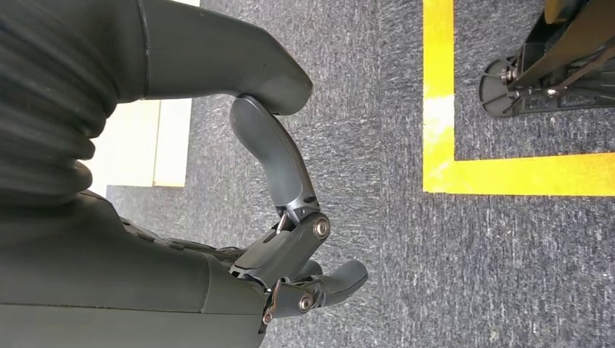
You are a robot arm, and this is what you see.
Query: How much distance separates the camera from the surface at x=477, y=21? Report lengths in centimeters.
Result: The camera is 60.8 cm from the surface at x=477, y=21.
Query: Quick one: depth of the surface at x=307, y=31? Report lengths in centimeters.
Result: The camera is 94.1 cm from the surface at x=307, y=31.
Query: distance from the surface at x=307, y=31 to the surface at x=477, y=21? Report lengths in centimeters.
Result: roughly 48.9 cm
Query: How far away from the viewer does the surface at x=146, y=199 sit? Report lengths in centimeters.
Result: Looks like 182.9 cm.
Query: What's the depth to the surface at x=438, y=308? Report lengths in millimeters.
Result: About 630 mm from the camera.
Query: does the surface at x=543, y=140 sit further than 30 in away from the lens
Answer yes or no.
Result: No
